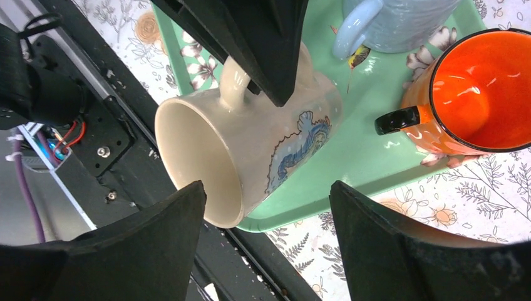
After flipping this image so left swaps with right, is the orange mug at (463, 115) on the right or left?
left

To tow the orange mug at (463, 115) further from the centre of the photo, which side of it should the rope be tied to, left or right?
right

